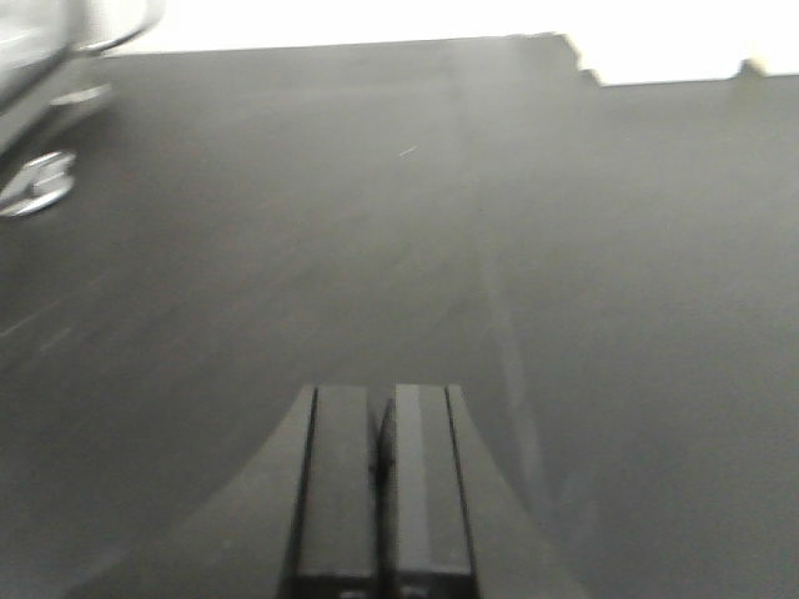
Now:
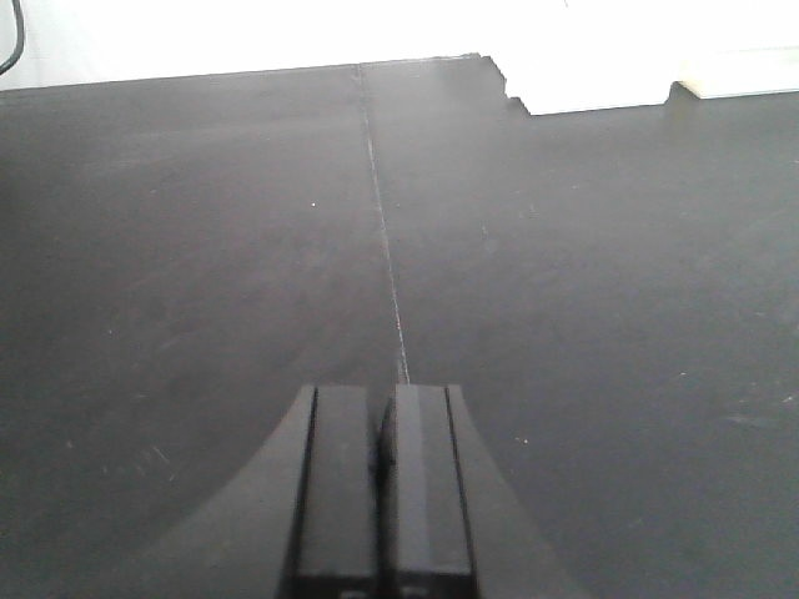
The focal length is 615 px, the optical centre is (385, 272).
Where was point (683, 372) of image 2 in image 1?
[721, 286]
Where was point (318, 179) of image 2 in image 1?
[410, 133]
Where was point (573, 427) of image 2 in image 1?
[624, 319]
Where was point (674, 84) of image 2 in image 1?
[743, 61]
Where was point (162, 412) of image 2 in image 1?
[297, 292]
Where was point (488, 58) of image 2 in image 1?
[562, 35]
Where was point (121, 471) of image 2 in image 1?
[271, 326]
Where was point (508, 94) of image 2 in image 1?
[582, 66]
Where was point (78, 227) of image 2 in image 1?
[212, 163]
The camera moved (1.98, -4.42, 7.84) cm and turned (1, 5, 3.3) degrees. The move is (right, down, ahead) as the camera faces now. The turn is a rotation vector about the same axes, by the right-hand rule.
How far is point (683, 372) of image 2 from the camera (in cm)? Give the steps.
Same point in image 1: (721, 286)
Lens distortion: small
With the camera's turn undone = (721, 286) rotated by (-1, -5, -3.3) degrees = (655, 279)
Disparity in y = 279 - 372 = -93 px
Pixels from centre = 279 - 272 = 7 px
Depth = (focal length · move down - pixels from centre · move ahead) / disparity = (615 · (-4.42) - 7 · 7.84) / (-93) = (-2718.3 - 54.88) / (-93) = -2773.18 / (-93) = 29.8 cm
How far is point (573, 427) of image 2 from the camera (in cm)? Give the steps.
Same point in image 1: (624, 319)
Lens distortion: small
With the camera's turn undone = (624, 319) rotated by (-1, -5, -3.3) degrees = (567, 316)
Disparity in y = 316 - 427 = -111 px
Pixels from centre = 316 - 272 = 44 px
Depth = (focal length · move down - pixels from centre · move ahead) / disparity = (615 · (-4.42) - 44 · 7.84) / (-111) = (-2718.3 - 344.96) / (-111) = -3063.26 / (-111) = 27.6 cm
